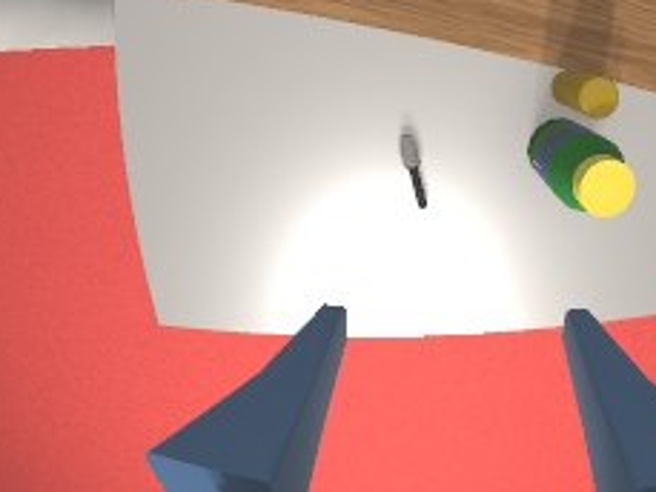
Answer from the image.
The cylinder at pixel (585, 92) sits 226 millimeters from the camera.
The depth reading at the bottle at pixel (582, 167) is 220 millimeters.
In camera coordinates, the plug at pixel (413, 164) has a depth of 314 millimeters.
